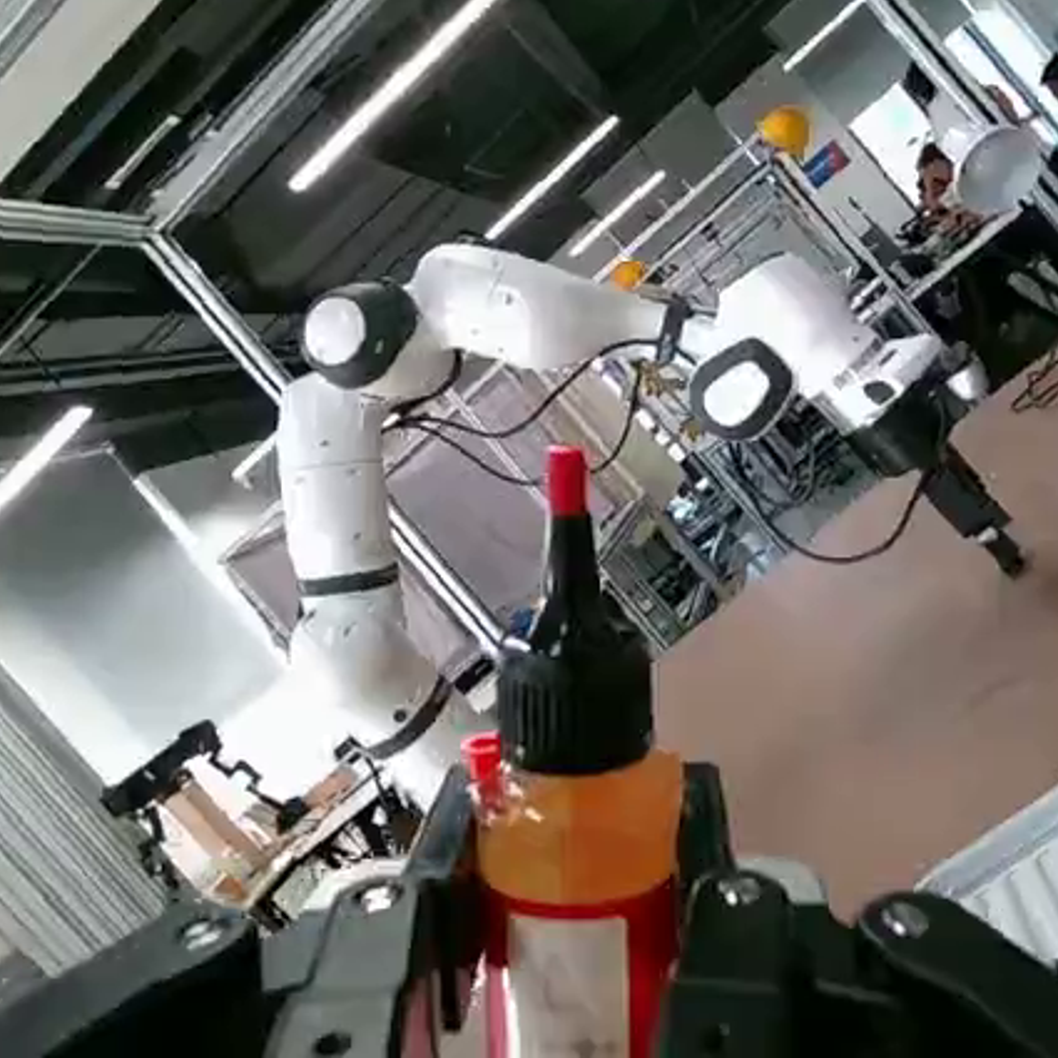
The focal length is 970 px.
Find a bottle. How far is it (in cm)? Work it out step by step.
Position in the image: (581, 802)
Edges: (474, 751), (658, 751)
Size in pixels = 658 − 474 = 184 px
True size ≈ 2.5 cm
Depth = focal length × true size ÷ size in pixels = 970 × 2.5 ÷ 184 = 13.2 cm
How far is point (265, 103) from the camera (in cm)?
158.7
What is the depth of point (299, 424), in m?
0.974
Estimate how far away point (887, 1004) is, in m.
0.096
